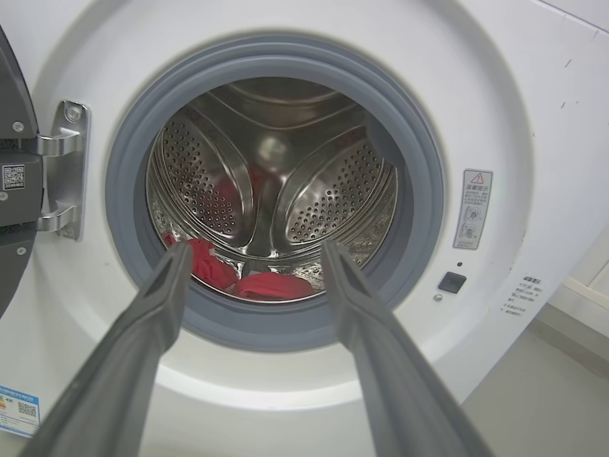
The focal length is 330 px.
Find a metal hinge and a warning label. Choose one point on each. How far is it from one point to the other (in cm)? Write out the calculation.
Metal hinge: pixel (68, 170), depth: about 31.7 cm
Warning label: pixel (472, 208), depth: about 31.6 cm
Offset across the image: about 39.2 cm
Depth offset = 31.7 - 31.6 = 0.1 cm
Straight-line distance = sqrt(offset across the image^2 + depth offset^2) = sqrt(39.2^2 + 0.1^2) = 39.2 cm
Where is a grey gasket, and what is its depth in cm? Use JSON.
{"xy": [428, 201], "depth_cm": 31.2}
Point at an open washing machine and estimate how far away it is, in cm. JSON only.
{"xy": [512, 127], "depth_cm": 27.4}
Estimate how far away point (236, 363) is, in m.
0.422
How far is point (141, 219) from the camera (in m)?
0.375
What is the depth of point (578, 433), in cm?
87.2
